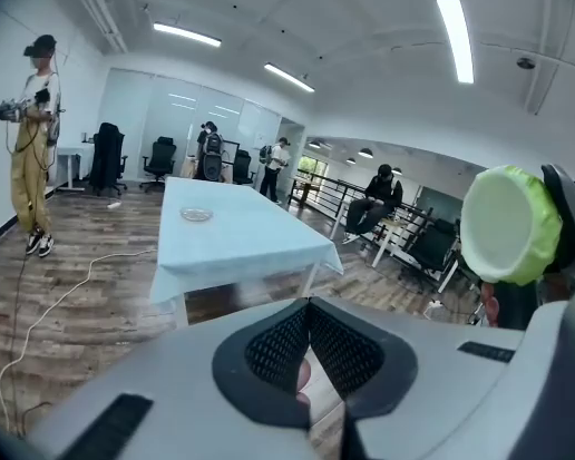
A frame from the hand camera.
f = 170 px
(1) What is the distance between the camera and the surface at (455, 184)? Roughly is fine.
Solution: Approximately 9 feet.
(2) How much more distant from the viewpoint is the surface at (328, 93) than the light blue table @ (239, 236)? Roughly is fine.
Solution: Approximately 10 feet.
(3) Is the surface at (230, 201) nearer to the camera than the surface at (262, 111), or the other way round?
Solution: The surface at (230, 201).
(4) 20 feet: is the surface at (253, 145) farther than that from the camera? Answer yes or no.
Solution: No.
